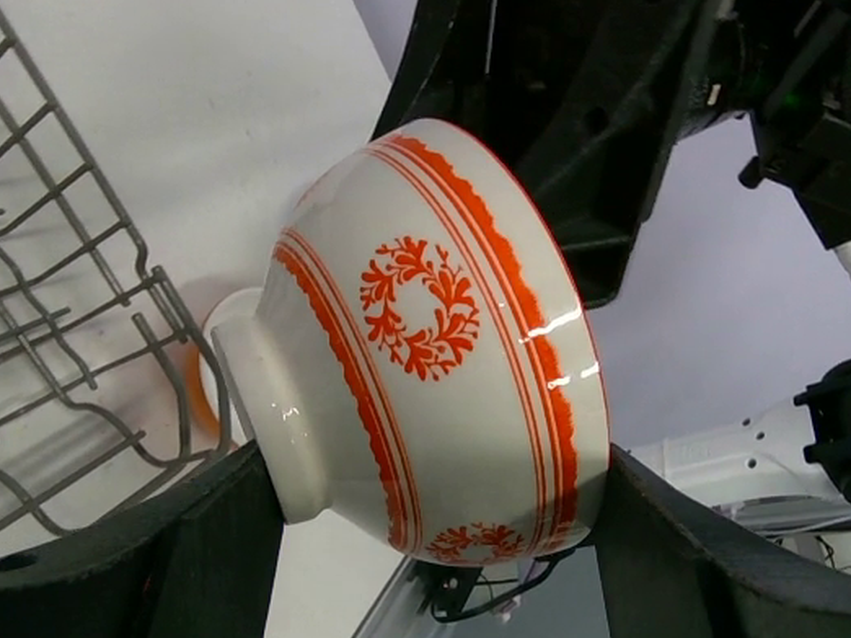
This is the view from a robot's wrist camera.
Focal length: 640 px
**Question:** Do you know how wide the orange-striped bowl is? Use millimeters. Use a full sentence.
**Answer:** To fit around the orange-striped bowl, the fingers should spread 67mm.

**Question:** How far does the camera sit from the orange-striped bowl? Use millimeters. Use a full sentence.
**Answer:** In camera coordinates, the orange-striped bowl has a depth of 117mm.

